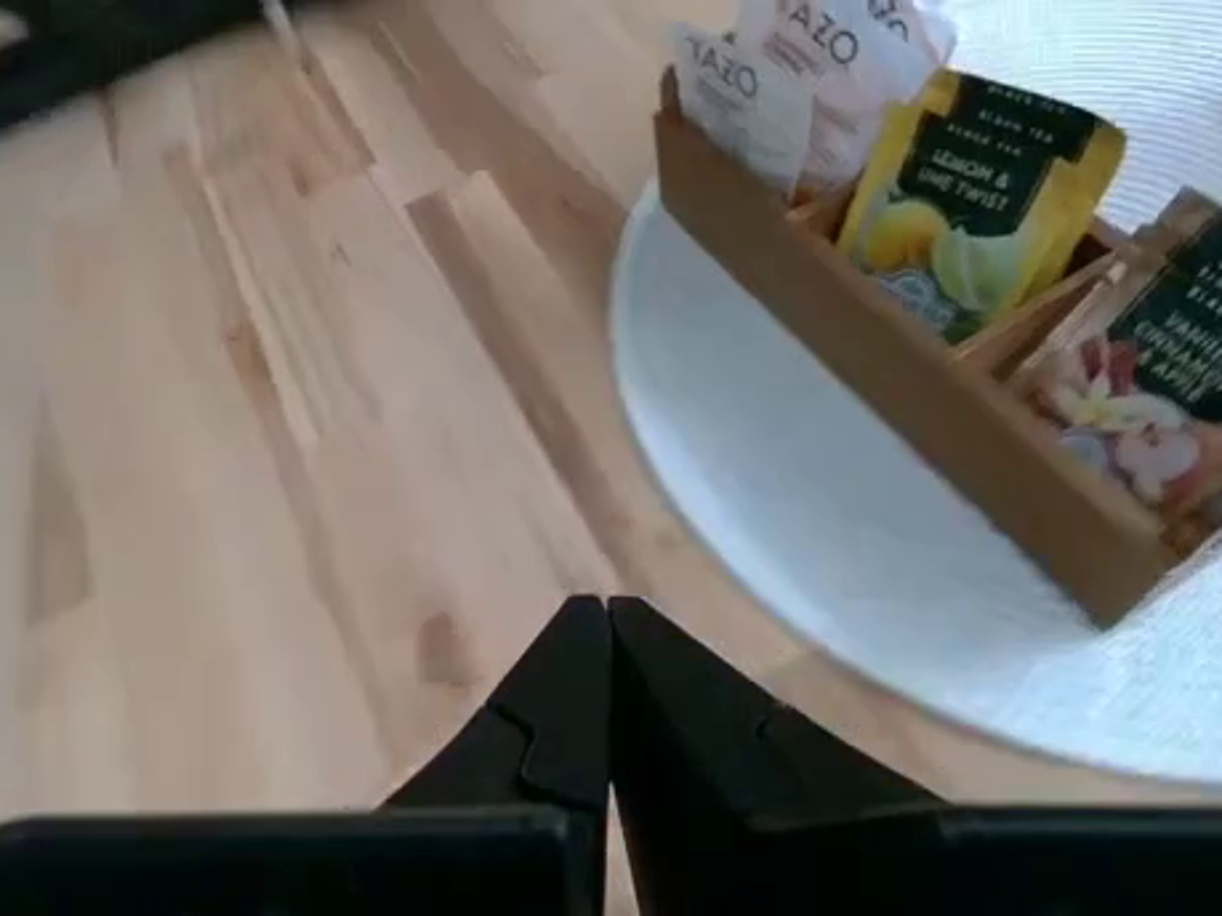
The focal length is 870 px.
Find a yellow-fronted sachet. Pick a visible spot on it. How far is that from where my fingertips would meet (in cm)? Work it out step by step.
Where the fingertips would meet: at (616, 629), depth ~ 10.9 cm
Yellow-fronted sachet: at (978, 195), depth ~ 27.7 cm
Ahead = object depth - fingertip depth = 27.7 - 10.9 = 16.8 cm
Right of the fingertips ~ 13.4 cm
Down from the fingertips ~ -11.1 cm
Straight-line distance = sqrt(ahead**2 + right**2 + down**2) = sqrt(16.8**2 + 13.4**2 + (-11.1)**2) = 24.2 cm
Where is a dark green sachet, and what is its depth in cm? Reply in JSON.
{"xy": [1210, 336], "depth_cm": 23.8}
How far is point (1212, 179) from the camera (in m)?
0.332
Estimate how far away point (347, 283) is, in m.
0.401
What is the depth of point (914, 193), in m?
0.288
